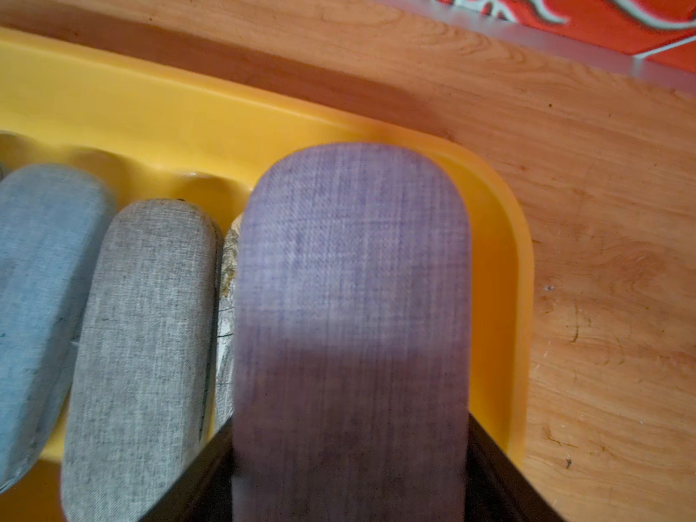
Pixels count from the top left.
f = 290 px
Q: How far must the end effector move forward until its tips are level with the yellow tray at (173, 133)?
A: 11.4 cm
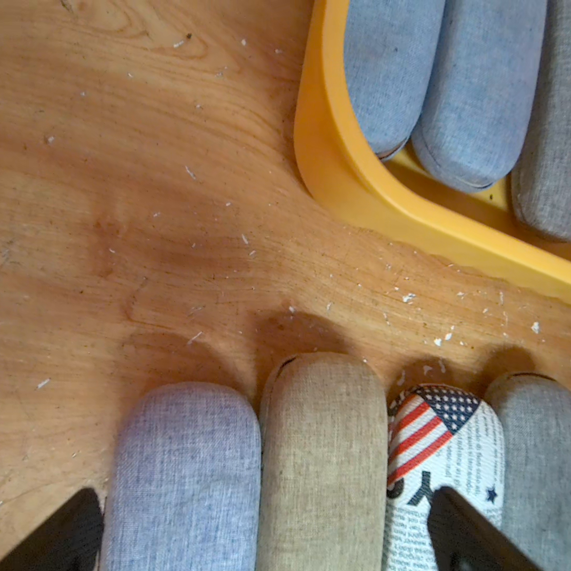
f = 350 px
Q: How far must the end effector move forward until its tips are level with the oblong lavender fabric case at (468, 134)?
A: 12.9 cm
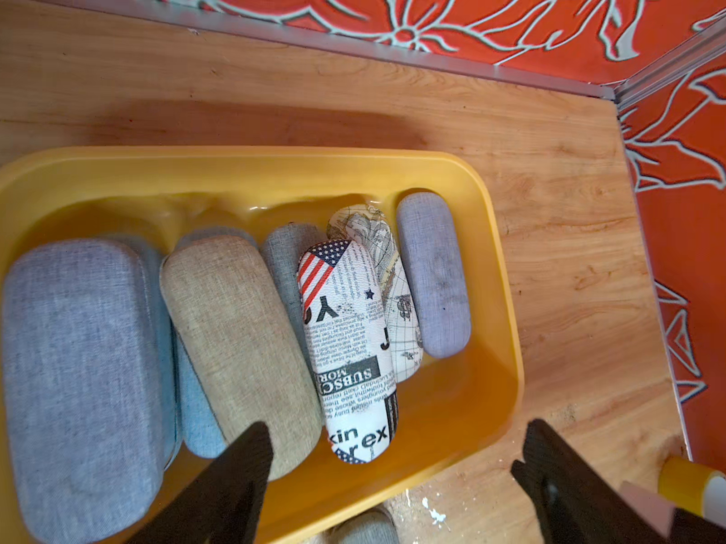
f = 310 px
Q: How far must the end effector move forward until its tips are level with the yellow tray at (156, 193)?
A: 16.1 cm
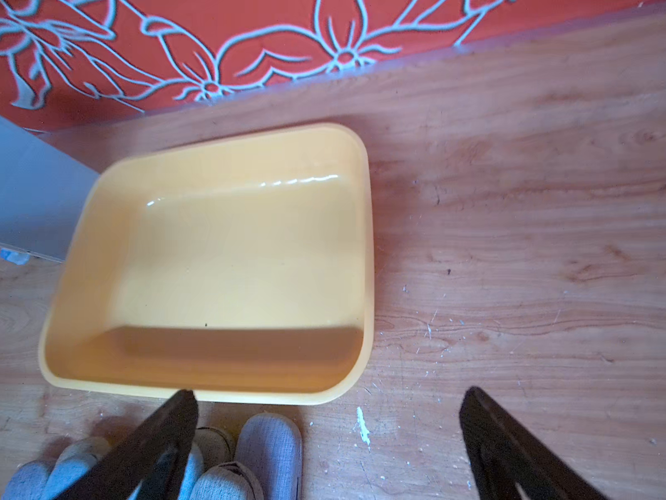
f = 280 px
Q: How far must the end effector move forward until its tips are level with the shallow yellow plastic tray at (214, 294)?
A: 22.2 cm
